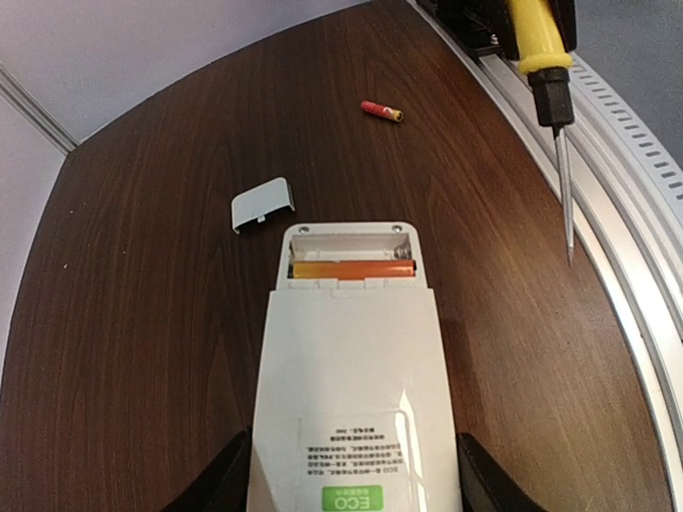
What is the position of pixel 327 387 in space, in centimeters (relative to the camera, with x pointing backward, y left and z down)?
(-9.4, 0.6, 3.3)

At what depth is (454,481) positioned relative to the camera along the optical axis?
77 mm

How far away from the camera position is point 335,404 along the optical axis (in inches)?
3.57

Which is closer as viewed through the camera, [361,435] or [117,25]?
[361,435]

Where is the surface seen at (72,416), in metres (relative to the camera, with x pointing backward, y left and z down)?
(-0.265, 0.280, 0.151)

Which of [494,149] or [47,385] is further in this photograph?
[47,385]

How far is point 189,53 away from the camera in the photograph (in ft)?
1.641

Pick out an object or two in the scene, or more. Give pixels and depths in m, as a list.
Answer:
- small white cover (263,203): 0.292 m
- dark wood table (139,320): 0.289 m
- remote control (352,384): 0.095 m
- loose battery (381,111): 0.310 m
- yellow-handled screwdriver (539,48): 0.087 m
- metal rail (630,256): 0.196 m

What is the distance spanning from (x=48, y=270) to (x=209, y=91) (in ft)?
1.142

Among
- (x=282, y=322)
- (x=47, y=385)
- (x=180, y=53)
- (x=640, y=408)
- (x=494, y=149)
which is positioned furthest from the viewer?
(x=180, y=53)

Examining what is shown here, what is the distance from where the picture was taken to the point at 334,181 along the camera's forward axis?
294 millimetres

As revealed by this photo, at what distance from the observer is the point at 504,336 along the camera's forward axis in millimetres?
202

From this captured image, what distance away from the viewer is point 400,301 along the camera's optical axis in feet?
0.369

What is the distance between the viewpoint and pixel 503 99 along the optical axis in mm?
288

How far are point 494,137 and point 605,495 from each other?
10.75 inches

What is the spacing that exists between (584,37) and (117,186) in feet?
2.033

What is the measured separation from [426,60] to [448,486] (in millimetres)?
392

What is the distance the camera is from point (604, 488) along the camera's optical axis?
14.3cm
